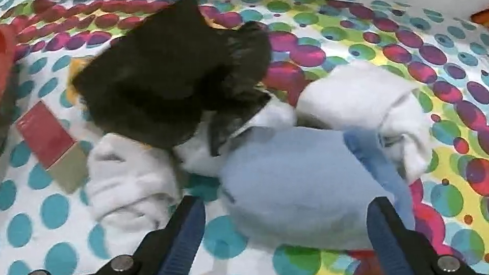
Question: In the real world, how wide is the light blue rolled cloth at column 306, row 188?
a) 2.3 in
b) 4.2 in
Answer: a) 2.3 in

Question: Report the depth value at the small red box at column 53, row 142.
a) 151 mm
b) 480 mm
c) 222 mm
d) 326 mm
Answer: a) 151 mm

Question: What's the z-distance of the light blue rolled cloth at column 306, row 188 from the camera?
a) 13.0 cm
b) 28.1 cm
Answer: a) 13.0 cm

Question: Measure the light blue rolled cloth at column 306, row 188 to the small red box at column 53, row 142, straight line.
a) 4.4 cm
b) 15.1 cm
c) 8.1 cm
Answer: b) 15.1 cm

